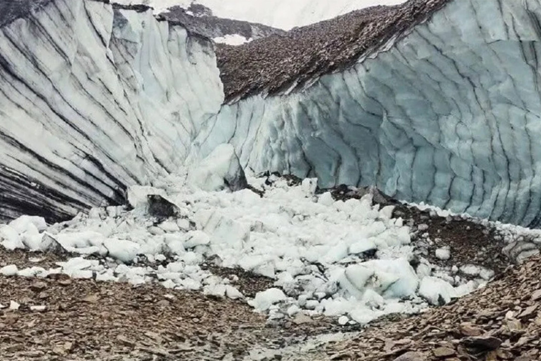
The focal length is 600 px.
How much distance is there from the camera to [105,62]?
1070 centimetres

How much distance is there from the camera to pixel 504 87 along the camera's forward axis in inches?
335

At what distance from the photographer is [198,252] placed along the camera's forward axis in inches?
323

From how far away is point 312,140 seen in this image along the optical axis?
11.5 metres

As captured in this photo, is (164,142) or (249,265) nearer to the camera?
(249,265)

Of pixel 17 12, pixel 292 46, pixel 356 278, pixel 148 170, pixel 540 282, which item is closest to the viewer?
pixel 540 282

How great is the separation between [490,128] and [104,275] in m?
5.83

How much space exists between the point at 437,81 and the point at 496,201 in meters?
2.04

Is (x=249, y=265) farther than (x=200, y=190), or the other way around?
(x=200, y=190)

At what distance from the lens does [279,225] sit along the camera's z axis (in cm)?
940

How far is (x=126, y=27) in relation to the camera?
13648mm

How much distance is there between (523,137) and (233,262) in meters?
4.45

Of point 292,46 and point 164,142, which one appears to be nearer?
point 164,142

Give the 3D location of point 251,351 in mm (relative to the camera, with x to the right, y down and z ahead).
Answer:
(-176, 1588, 5566)

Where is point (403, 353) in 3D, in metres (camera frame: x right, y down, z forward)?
(0.94, 1.23, 4.25)

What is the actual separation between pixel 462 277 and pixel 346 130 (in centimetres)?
384

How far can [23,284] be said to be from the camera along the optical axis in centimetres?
612

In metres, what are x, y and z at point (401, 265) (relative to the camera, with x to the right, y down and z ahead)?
(1.63, 1.06, 7.47)

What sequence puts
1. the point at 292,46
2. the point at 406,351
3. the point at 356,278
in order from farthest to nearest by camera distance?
the point at 292,46 > the point at 356,278 > the point at 406,351

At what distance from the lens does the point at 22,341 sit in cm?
484

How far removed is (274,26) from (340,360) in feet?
165

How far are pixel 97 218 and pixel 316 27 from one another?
903 inches

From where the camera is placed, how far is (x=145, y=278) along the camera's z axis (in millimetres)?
7070
